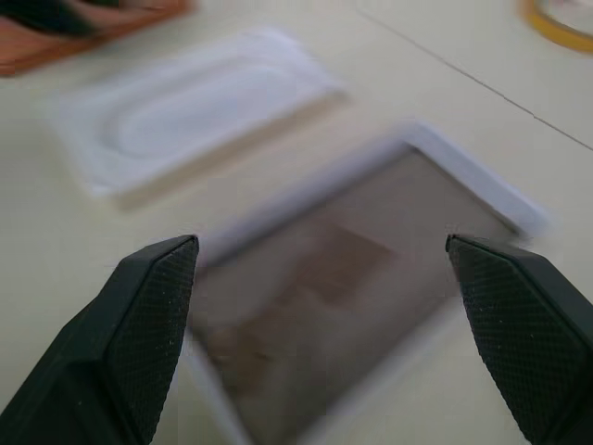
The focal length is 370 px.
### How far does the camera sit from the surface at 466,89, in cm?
27.0 centimeters.

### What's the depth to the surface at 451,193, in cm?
20.6 centimeters.

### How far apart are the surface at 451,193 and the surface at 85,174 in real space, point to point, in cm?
20.7 centimeters.

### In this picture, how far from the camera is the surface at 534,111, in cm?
25.9 centimeters.

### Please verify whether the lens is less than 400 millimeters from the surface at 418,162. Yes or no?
Yes.

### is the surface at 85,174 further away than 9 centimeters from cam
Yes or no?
Yes.

